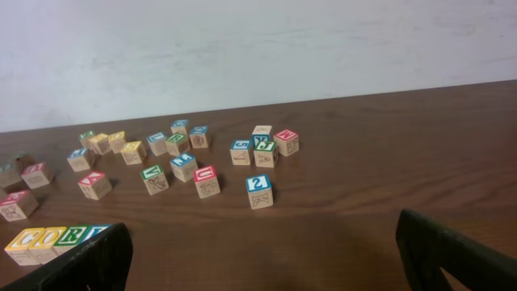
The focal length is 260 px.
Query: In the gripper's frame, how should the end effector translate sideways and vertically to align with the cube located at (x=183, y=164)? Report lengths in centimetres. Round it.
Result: 11 to the left / 12 down
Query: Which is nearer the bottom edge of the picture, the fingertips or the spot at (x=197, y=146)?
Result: the fingertips
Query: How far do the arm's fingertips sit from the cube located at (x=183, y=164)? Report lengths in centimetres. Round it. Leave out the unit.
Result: 32
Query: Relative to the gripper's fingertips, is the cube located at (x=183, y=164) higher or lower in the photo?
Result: higher
